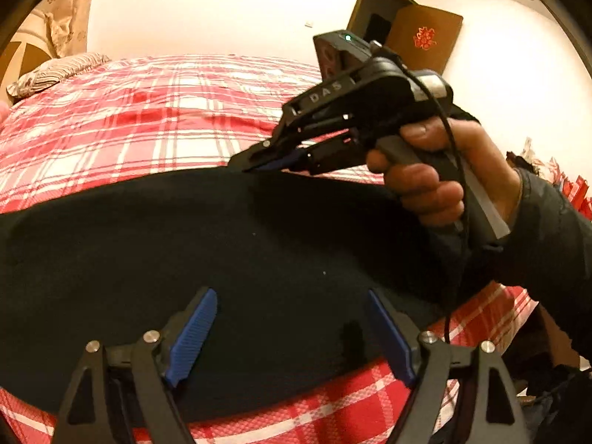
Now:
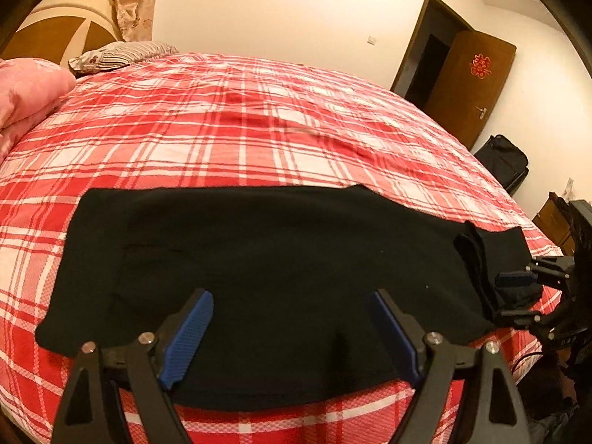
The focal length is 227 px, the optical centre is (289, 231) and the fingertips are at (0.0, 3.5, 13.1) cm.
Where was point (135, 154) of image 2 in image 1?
[36, 174]
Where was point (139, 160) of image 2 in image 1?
[37, 180]
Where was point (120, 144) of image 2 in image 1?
[28, 167]
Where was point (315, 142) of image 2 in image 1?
[210, 125]
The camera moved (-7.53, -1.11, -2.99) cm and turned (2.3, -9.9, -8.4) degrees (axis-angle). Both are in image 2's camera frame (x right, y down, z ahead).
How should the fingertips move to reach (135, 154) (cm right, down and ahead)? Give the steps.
Match in image 1: (36, 174)
Lens distortion: too large to triangulate
Estimated depth: about 20.5 cm
Right of the camera: about -17.6 cm
Down from the camera: about -8.8 cm
From the fingertips = (right, down, depth) - fingertips = (-17.6, -8.8, 20.5) - (0.0, 3.5, 13.1) = (-17.6, -12.3, 7.4) cm
Would closing now pinch that exact spot? no
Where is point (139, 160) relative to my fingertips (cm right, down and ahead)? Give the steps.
Match in image 1: (37, 180)
Lens distortion: too large to triangulate
Estimated depth: about 19.9 cm
Right of the camera: about -16.2 cm
Down from the camera: about -7.6 cm
From the fingertips = (right, down, depth) - fingertips = (-16.2, -7.6, 19.9) - (0.0, 3.5, 13.1) = (-16.2, -11.1, 6.8) cm
Would closing now pinch that exact spot? no
